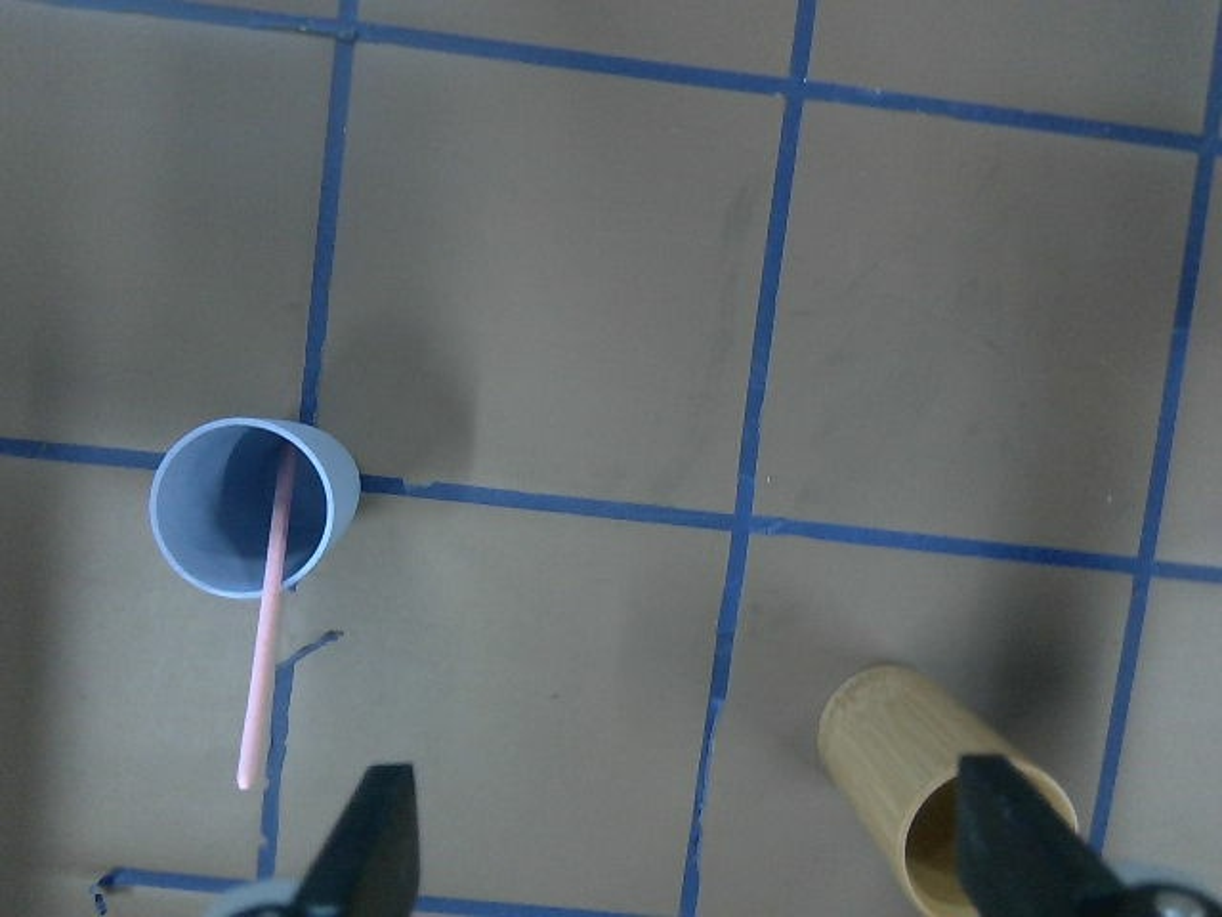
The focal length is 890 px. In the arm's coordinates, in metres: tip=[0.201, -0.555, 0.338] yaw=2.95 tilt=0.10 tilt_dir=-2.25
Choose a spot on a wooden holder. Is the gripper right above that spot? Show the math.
Wooden holder: at (898, 734)
Spot straight below the gripper: (612, 546)
Gap right in the image: about 0.135 m
Gap up in the image: about -0.086 m
Image right, in the arm's axes = (cos(yaw), sin(yaw)) = (cos(2.95), sin(2.95)) = (-0.982, 0.190)
Image up, in the arm's axes = (-sin(yaw), cos(yaw)) = (-0.190, -0.982)
Move = gap right * image right + gap up * image up = 0.135 * (-0.982, 0.190) + (-0.086) * (-0.190, -0.982) = (-0.116, 0.110) m
New position = tip + move = (0.201, -0.555) + (-0.116, 0.110) = (0.085, -0.445) m
Distance to move = sqrt((-0.116)^2 + 0.110^2) = 0.160 m
Lined up (within 0.02 m)? 0.160 >= 0.02, so no
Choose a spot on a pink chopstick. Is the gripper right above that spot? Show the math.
Pink chopstick: at (252, 753)
Spot straight below the gripper: (612, 546)
Gap right in the image: about -0.160 m
Gap up in the image: about -0.072 m
Image right, in the arm's axes = (cos(yaw), sin(yaw)) = (cos(2.95), sin(2.95)) = (-0.982, 0.190)
Image up, in the arm's axes = (-sin(yaw), cos(yaw)) = (-0.190, -0.982)
Move = gap right * image right + gap up * image up = -0.160 * (-0.982, 0.190) + (-0.072) * (-0.190, -0.982) = (0.171, 0.040) m
New position = tip + move = (0.201, -0.555) + (0.171, 0.040) = (0.372, -0.515) m
Distance to move = sqrt(0.171^2 + 0.040^2) = 0.176 m
Lined up (within 0.02 m)? 0.176 >= 0.02, so no
